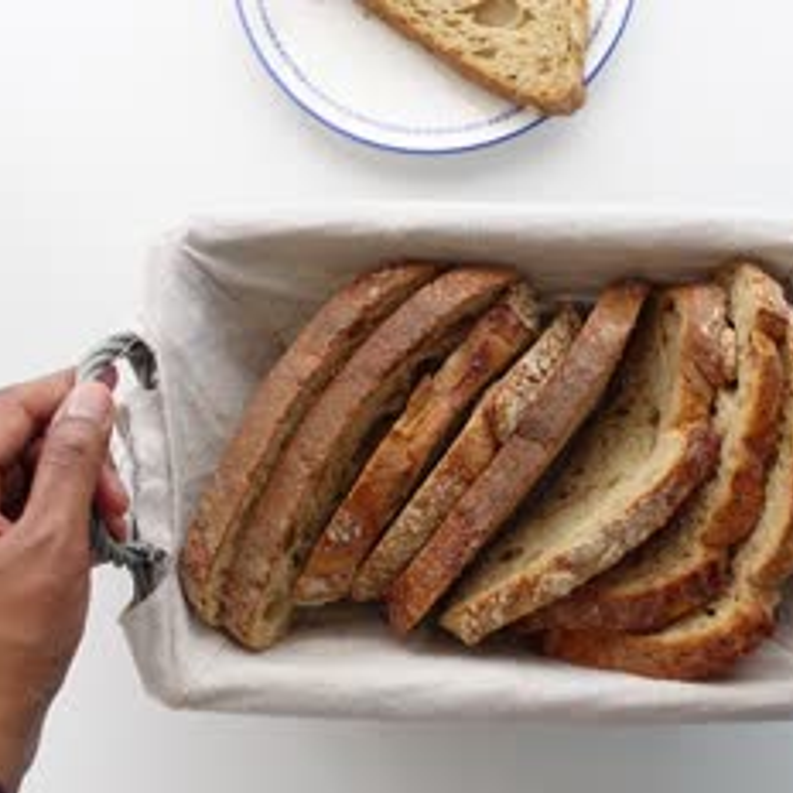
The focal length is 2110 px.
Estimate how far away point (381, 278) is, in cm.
85.8
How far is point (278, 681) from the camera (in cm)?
83.1
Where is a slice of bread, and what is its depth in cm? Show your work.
Position in the image: (340, 446)
Edges: (223, 620), (463, 268)
Span in the image = √((463 - 223)² + (620 - 268)²) = 426 px
True span ≈ 17.2 cm
Distance = focal length · true span / span in the image = 2110 · 17.2 / 426 = 85.2 cm
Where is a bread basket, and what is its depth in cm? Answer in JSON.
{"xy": [439, 678], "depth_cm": 83.3}
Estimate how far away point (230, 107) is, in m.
0.97
